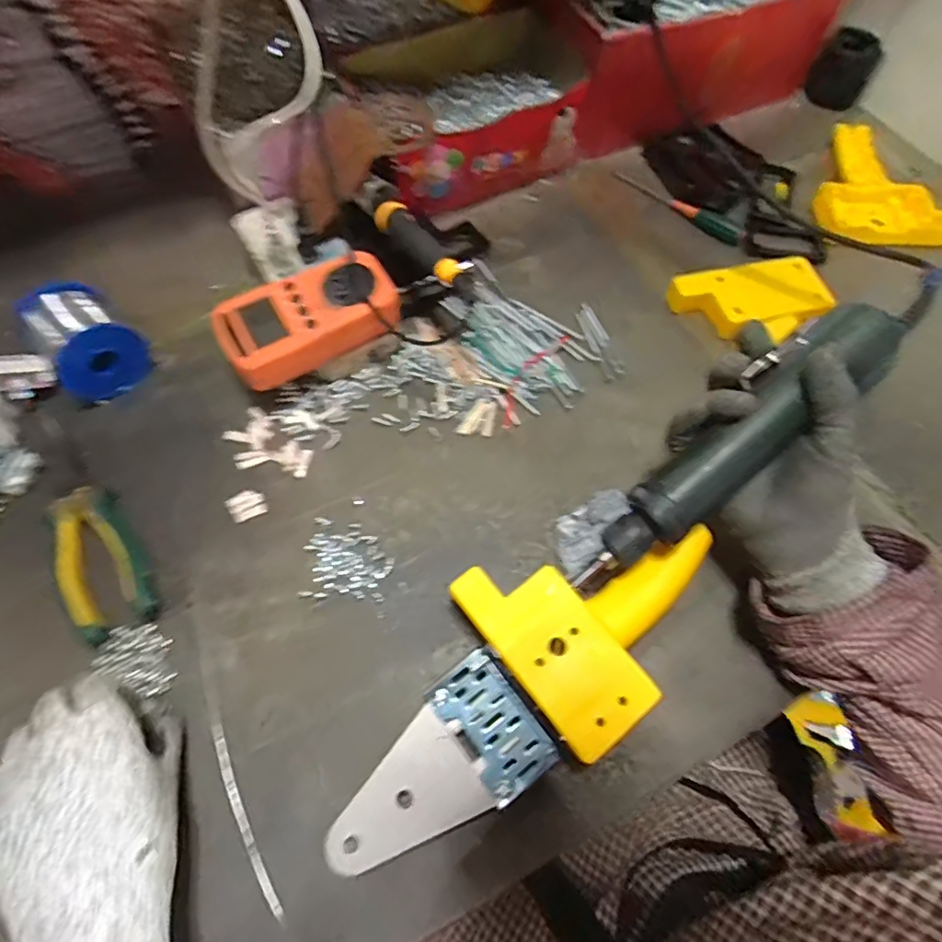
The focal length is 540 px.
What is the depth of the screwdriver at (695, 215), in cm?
52.7
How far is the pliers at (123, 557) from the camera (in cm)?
37.1
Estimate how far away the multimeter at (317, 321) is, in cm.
40.5
